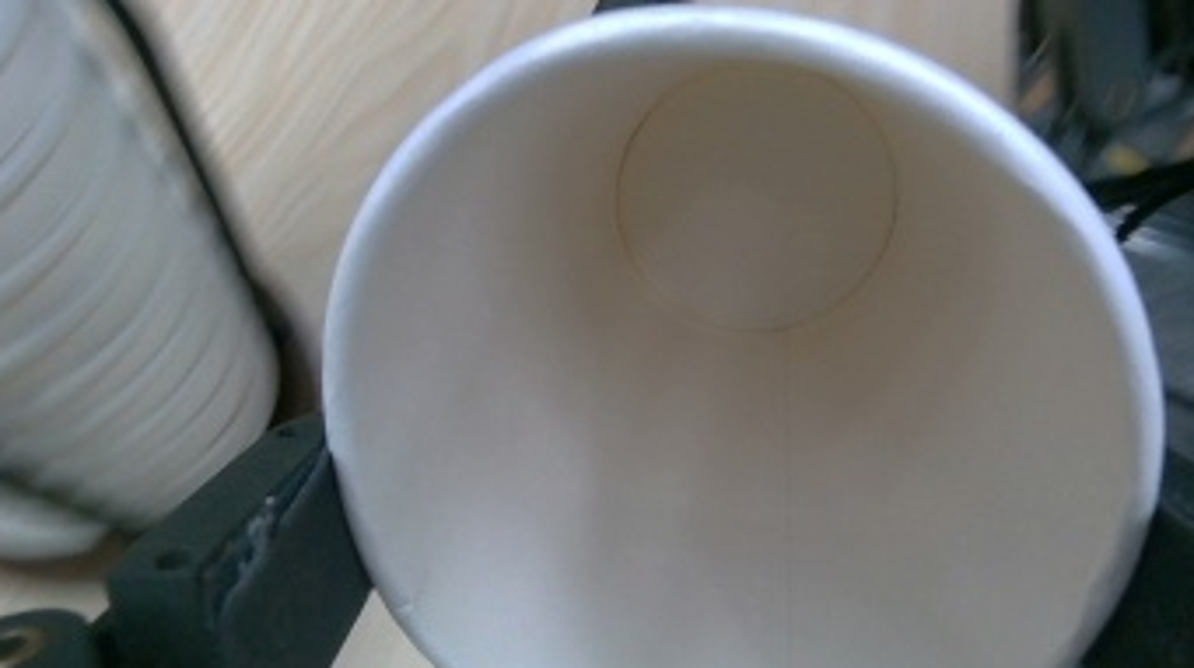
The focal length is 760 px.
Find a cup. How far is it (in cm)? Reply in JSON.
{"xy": [733, 407], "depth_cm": 13.8}
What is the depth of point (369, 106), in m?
0.288
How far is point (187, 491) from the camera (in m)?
0.188
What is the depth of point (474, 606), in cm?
9.2
